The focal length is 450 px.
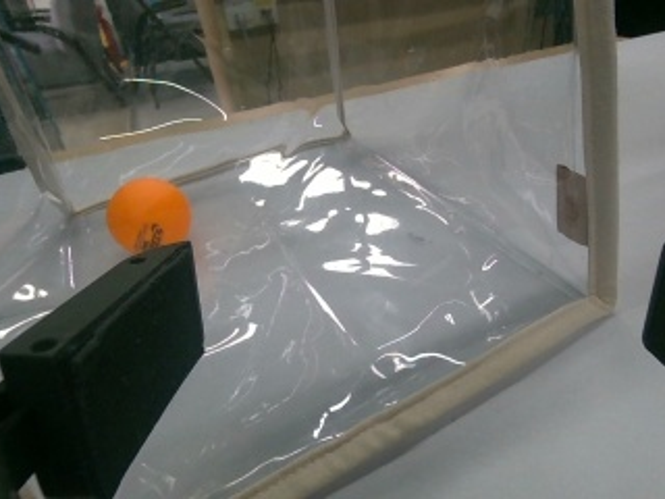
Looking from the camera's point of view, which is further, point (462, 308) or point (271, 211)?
point (271, 211)

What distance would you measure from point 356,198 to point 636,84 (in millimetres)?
336

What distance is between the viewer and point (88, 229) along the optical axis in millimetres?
291

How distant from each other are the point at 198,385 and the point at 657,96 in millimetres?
444

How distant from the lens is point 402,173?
0.311 metres

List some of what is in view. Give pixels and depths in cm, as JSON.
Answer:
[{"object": "smooth orange ping-pong ball", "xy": [148, 215], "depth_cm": 24.7}]

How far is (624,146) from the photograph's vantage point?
12.14 inches

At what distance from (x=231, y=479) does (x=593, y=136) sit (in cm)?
16.9

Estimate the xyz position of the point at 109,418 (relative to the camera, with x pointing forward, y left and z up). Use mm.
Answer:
(66, 31, -24)

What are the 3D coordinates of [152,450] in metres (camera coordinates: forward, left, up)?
(0.163, 0.062, -0.070)

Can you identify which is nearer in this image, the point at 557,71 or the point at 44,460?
the point at 44,460

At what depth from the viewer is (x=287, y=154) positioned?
35.0cm

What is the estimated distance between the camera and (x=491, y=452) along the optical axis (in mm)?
141

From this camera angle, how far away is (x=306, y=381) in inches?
7.01

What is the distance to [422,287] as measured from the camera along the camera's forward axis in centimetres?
21.2

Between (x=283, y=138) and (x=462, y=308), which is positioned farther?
(x=283, y=138)

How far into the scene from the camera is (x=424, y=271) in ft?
0.727

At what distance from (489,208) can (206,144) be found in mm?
235
